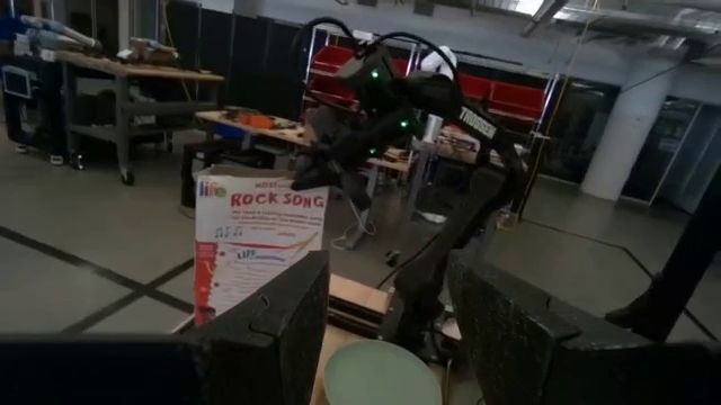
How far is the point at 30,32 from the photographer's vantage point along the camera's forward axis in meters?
3.30

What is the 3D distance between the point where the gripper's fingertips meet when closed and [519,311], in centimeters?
4.5

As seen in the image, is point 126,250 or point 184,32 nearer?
point 126,250

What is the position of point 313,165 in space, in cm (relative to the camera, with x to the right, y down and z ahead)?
(-7.2, -5.8, 53.3)

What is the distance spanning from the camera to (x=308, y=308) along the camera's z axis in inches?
3.06

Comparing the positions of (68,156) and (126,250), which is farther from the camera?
(68,156)

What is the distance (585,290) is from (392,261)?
1.69 m

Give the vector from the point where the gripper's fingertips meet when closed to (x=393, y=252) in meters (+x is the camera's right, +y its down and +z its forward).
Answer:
(0.246, 0.369, 2.923)

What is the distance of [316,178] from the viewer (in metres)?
0.53

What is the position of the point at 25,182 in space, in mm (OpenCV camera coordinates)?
(-2784, -190, 2976)

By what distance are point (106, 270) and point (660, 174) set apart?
6652 mm

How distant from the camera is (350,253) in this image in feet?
9.65

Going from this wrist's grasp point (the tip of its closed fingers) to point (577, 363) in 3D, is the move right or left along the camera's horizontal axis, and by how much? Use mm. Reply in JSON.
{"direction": "right", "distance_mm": 22}

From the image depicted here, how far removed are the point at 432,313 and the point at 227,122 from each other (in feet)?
9.16

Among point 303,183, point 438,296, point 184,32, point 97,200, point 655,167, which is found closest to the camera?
point 303,183

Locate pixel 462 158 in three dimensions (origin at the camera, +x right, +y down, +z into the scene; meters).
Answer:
(0.686, -0.330, 2.512)

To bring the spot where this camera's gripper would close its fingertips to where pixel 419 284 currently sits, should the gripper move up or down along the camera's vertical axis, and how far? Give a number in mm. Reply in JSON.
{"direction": "down", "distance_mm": 125}

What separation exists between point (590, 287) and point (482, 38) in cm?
340.2

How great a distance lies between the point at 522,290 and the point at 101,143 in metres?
4.46

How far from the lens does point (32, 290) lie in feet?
6.18

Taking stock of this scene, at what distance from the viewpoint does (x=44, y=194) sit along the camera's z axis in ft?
9.43

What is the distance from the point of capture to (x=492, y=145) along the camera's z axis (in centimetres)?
61.4

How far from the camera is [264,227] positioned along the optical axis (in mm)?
566

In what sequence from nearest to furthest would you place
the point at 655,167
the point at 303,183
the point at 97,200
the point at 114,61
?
1. the point at 303,183
2. the point at 97,200
3. the point at 114,61
4. the point at 655,167

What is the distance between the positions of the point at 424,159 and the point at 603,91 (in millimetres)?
3853

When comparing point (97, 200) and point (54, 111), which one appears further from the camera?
point (54, 111)

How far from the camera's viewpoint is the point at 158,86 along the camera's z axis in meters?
3.62
